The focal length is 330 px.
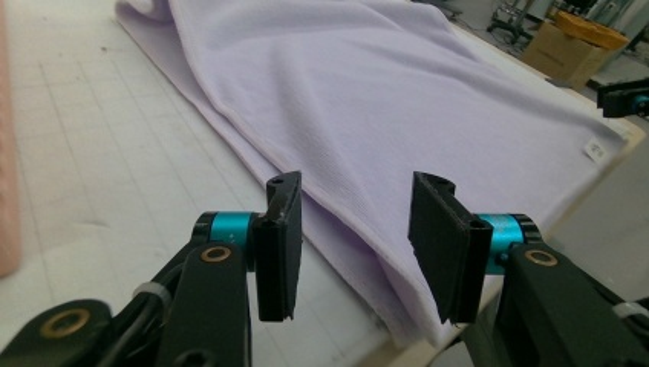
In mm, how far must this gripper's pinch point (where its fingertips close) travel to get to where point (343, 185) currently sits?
79

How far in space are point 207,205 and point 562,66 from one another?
2.870 m

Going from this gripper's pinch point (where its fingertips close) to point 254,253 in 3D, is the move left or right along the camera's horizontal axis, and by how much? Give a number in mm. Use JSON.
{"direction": "left", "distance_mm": 25}

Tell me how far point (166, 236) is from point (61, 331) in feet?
0.323

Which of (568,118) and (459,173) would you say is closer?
(459,173)

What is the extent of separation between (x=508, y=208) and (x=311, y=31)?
0.255 metres

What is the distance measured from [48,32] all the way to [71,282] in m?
0.209

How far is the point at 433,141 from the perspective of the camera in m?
0.258

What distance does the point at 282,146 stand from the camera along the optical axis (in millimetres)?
208

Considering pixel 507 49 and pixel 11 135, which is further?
pixel 507 49

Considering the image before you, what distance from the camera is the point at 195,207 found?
0.525ft

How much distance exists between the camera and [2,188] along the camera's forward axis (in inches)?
5.52

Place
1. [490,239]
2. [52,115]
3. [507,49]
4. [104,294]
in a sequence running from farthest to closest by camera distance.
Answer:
[507,49]
[52,115]
[104,294]
[490,239]

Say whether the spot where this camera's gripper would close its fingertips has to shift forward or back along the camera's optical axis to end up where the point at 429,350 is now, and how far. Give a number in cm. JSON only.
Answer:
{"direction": "forward", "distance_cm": 2.5}

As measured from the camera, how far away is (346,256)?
0.530ft

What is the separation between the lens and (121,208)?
0.490 feet

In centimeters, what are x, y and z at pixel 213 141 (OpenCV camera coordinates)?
(-6.6, -2.5, 19.7)

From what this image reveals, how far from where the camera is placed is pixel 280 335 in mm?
128

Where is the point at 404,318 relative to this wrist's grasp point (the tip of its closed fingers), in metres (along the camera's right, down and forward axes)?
(0.025, 0.051, 0.030)

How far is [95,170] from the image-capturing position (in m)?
0.161

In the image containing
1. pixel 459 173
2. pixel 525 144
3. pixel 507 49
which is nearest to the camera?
pixel 459 173

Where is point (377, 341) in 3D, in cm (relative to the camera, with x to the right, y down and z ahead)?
(2.1, 6.5, 13.6)

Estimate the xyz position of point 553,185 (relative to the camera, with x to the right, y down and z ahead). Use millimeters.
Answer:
(178, 2, 256)

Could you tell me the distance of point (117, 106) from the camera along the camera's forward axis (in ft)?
0.647

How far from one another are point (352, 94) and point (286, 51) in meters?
0.075

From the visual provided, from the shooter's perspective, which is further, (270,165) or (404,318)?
(270,165)

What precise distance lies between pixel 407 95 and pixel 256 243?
26.1cm
